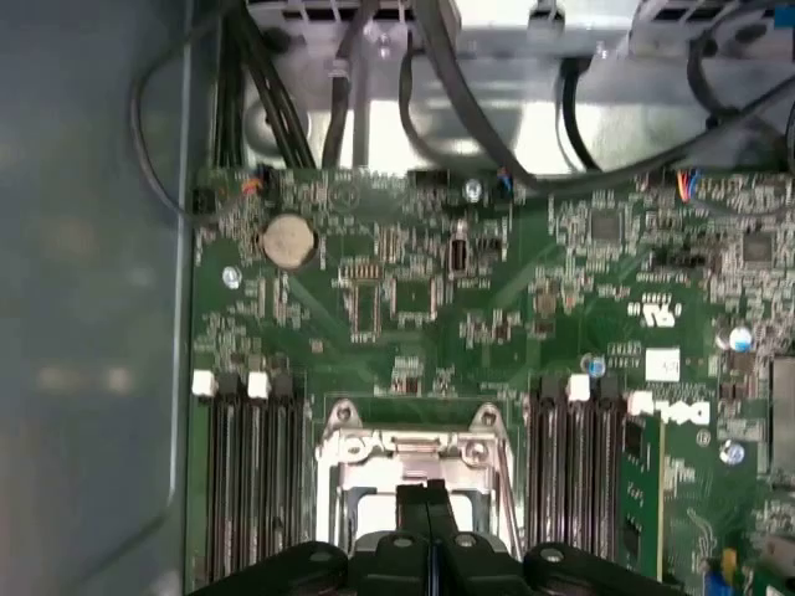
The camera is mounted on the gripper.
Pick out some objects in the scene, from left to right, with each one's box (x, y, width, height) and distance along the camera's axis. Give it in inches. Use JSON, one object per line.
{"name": "green motherboard", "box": [186, 168, 609, 426], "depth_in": 7.4}
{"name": "silver screw", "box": [222, 266, 20, 23], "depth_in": 7.7}
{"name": "black cable", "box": [232, 2, 84, 166], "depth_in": 8.0}
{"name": "black cable", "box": [322, 0, 57, 168], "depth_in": 7.9}
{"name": "silver screw", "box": [376, 34, 15, 26], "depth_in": 8.2}
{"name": "black cable", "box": [399, 31, 83, 144], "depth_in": 8.1}
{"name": "black cable", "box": [414, 0, 381, 195], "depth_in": 5.0}
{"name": "silver screw", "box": [456, 534, 20, 14], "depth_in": 4.4}
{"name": "silver screw", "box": [463, 179, 20, 25], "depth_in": 7.6}
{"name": "silver screw", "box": [465, 441, 24, 22], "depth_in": 7.3}
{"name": "black memory slot", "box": [525, 395, 17, 155], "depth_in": 7.3}
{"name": "black memory slot", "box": [539, 377, 29, 164], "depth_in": 7.0}
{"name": "silver screw", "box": [540, 548, 24, 14], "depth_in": 4.1}
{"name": "black cable", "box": [560, 58, 41, 113], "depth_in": 7.9}
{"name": "black memory slot", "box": [565, 401, 29, 150], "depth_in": 7.3}
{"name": "black memory slot", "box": [593, 399, 28, 162], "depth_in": 7.1}
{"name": "black cable", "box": [687, 0, 99, 155], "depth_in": 7.0}
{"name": "silver screw", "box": [719, 440, 26, 26], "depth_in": 7.3}

